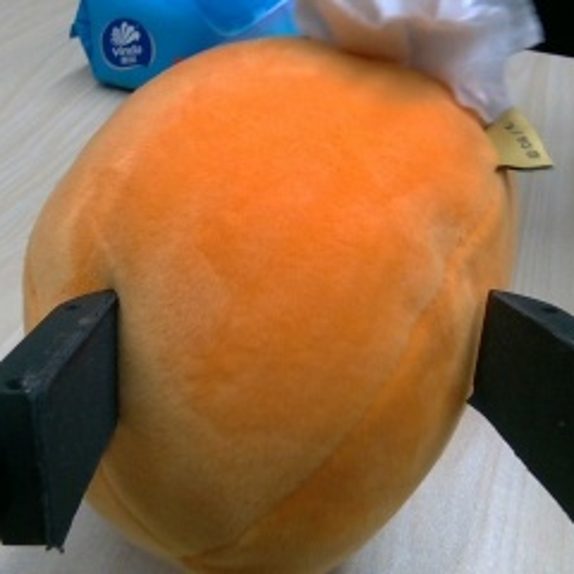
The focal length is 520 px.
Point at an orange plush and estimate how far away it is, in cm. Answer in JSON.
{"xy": [276, 288], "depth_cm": 7.3}
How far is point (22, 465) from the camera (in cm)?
6.4
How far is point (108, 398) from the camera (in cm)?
8.2
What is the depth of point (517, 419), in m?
0.083
